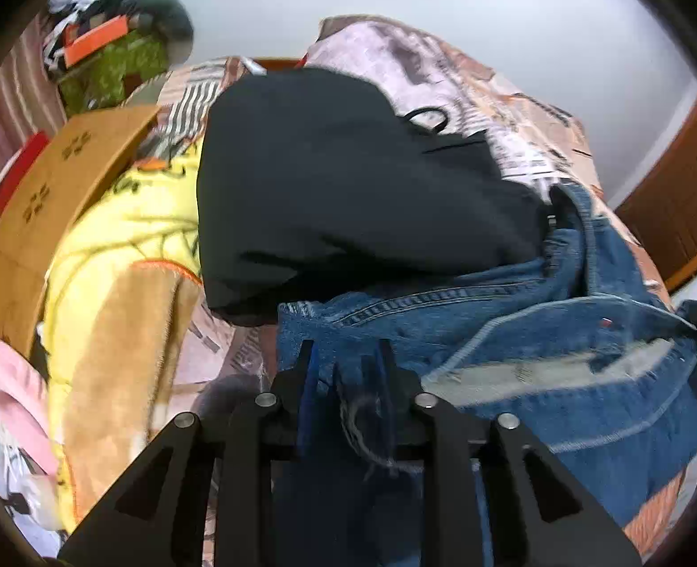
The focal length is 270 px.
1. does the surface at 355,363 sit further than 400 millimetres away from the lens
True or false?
false
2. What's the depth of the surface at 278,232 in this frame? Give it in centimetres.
12.9 centimetres
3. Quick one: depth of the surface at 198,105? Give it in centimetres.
48.0 centimetres
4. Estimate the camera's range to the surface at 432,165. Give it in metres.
0.177 metres
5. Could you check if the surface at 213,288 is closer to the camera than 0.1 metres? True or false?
false
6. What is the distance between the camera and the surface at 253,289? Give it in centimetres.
14.8 centimetres
